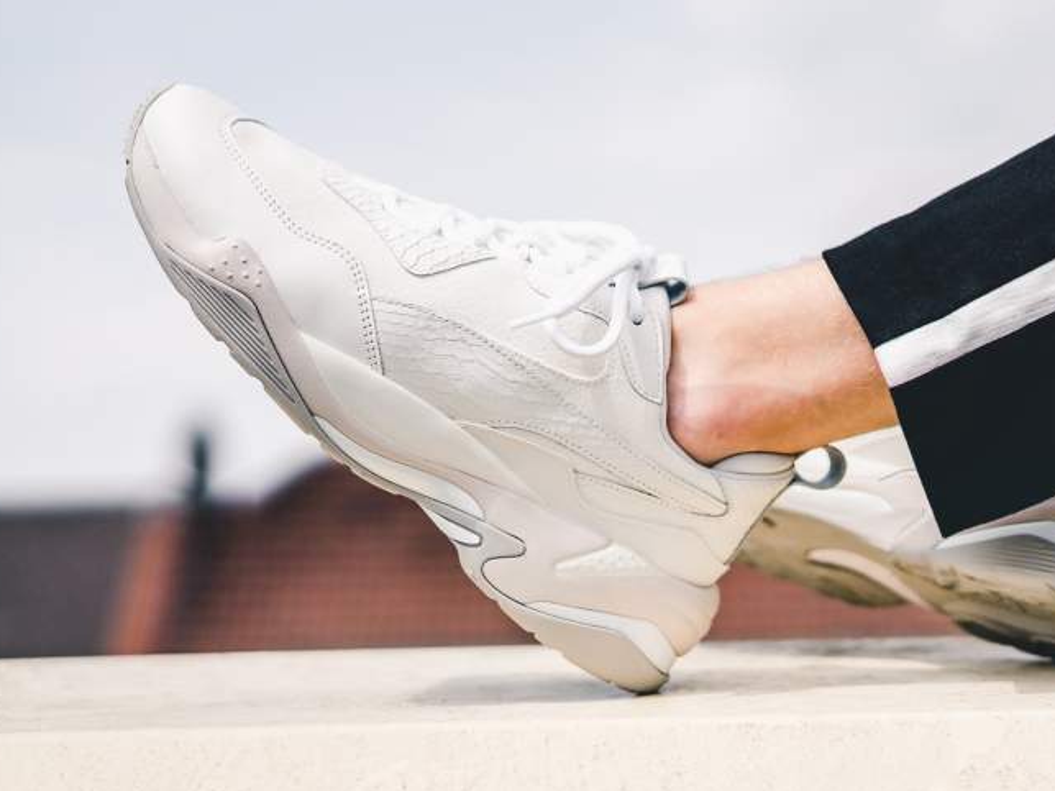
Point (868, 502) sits 76.2 cm from the camera.
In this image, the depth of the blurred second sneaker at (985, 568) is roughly 71.7 cm.
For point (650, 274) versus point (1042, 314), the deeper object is point (650, 274).
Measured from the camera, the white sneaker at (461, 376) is 64.2 cm away.
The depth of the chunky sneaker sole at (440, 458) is 64.9 cm.
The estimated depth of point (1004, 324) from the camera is 59.1 cm.
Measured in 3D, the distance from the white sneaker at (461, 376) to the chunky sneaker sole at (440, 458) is 3.2 cm.
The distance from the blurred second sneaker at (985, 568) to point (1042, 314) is 16.5 cm.
